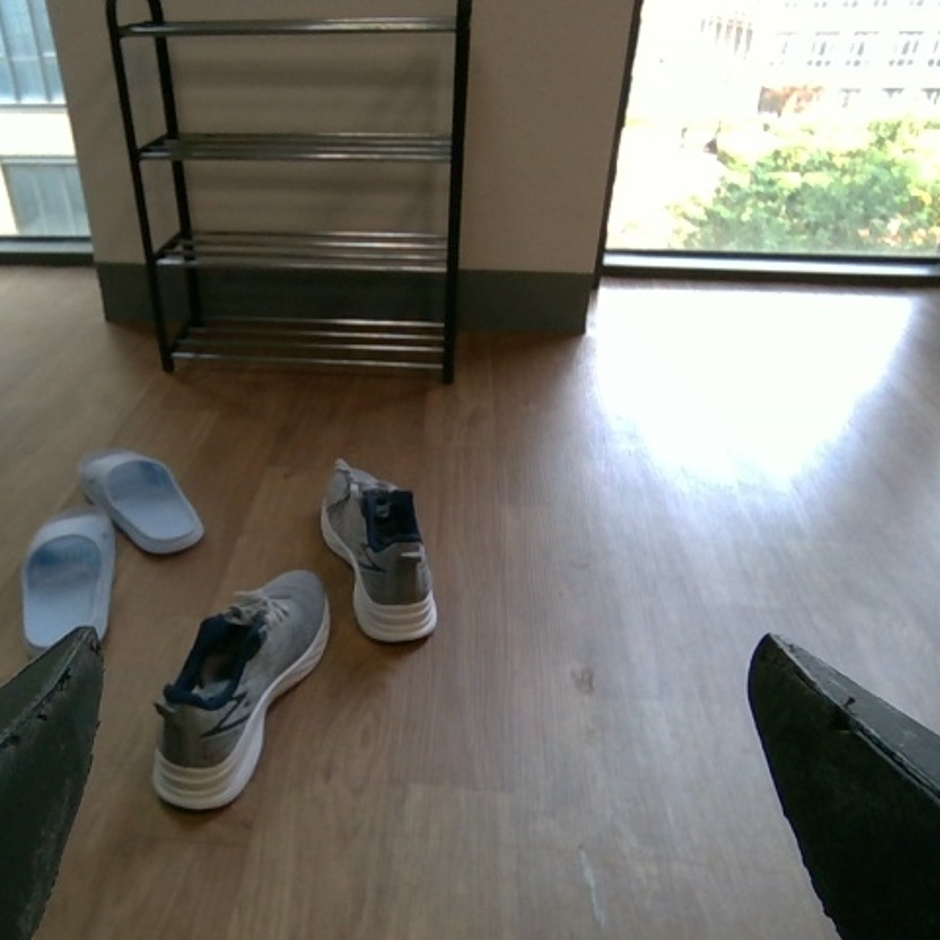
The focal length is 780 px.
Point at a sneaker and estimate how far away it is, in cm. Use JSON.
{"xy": [265, 645], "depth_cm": 71.6}
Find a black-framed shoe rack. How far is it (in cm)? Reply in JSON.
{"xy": [416, 341], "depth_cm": 152.5}
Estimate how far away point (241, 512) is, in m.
1.028
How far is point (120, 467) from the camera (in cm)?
105.5
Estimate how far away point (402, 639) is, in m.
0.821
